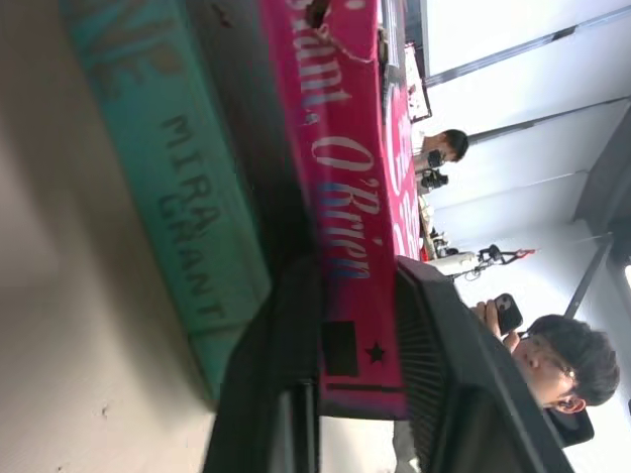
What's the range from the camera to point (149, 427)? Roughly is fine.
0.10 m
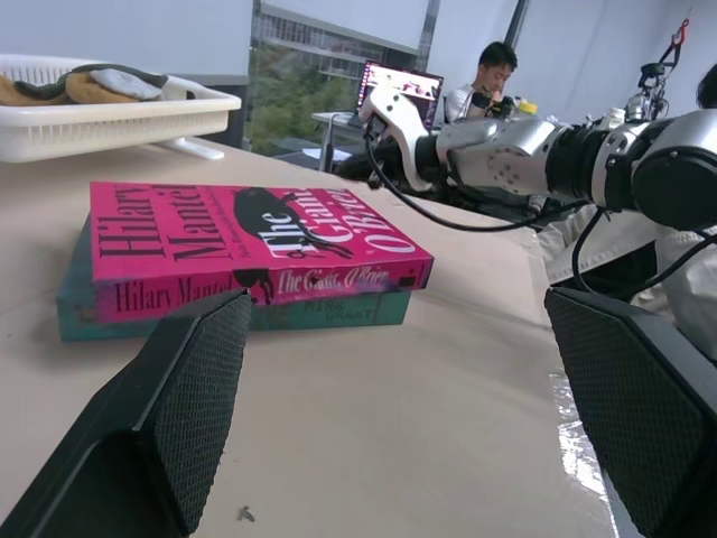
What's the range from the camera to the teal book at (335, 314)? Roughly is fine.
0.33 m
